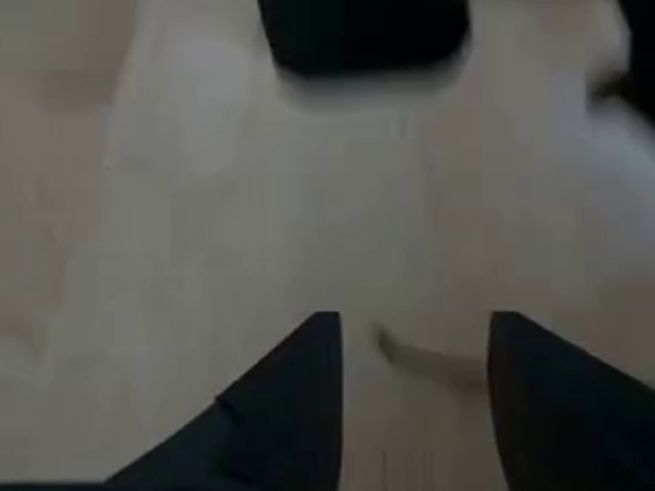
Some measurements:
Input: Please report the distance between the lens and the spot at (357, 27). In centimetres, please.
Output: Around 9.8 centimetres.
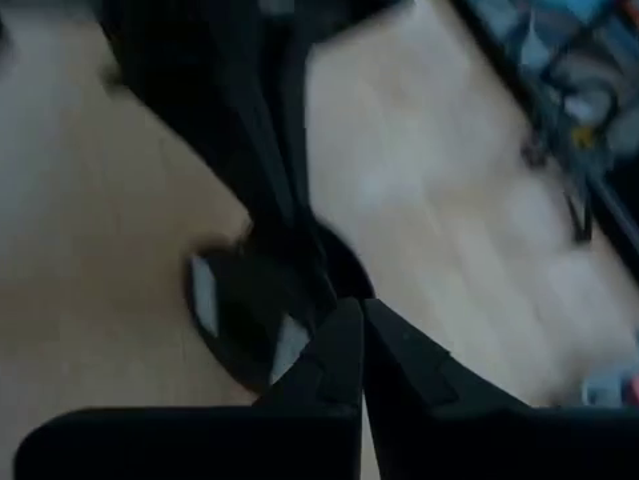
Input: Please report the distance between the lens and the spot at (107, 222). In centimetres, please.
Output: Around 18.5 centimetres.
